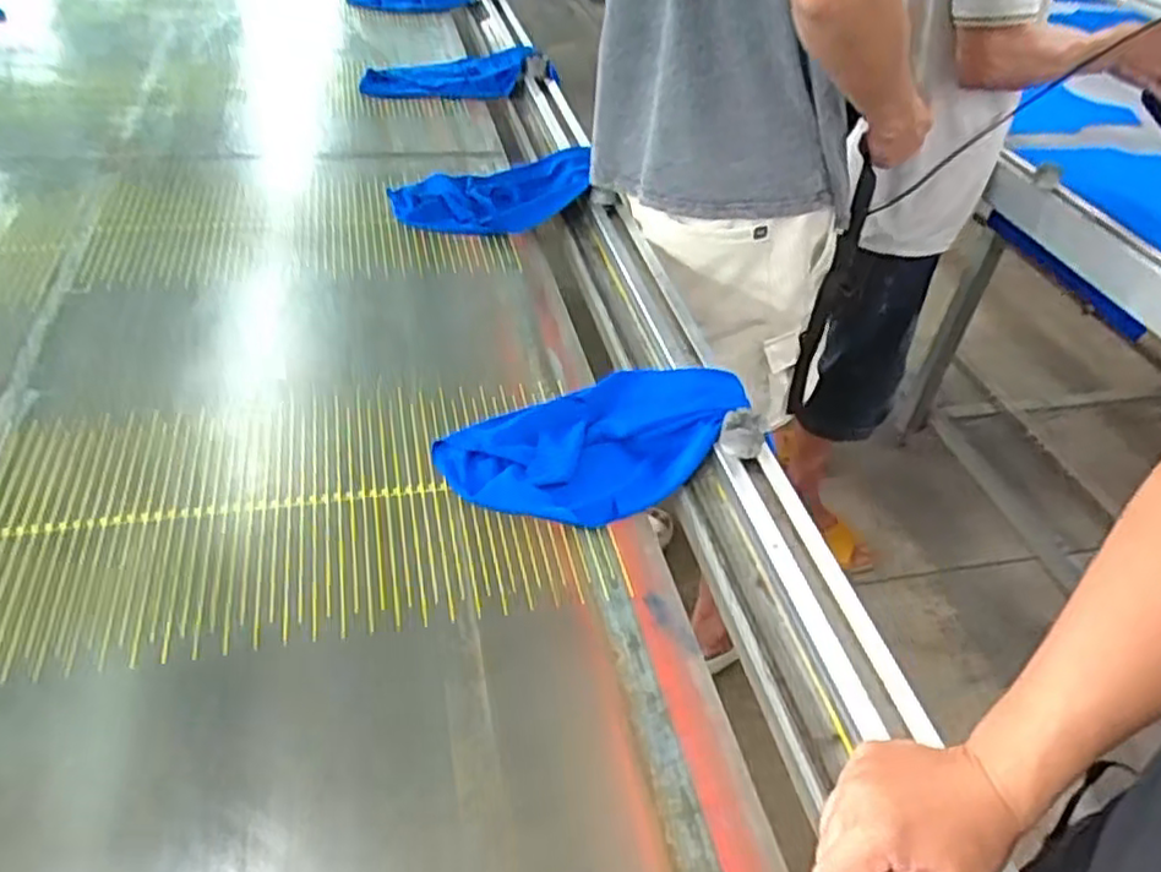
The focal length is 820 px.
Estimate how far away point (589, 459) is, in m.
0.721
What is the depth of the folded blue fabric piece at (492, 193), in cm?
111.3
